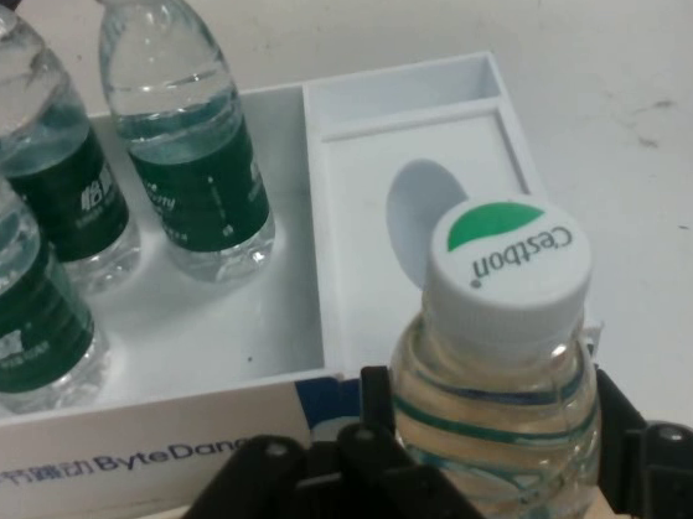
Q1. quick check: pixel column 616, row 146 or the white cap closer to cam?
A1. That's the white cap.

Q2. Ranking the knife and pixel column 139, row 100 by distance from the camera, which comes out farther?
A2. I'd need a view that shows the knife, and this one doesn't.

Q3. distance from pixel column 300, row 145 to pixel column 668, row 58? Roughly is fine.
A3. Straight line: 267 mm.

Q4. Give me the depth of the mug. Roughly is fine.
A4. I can't spot any mug.

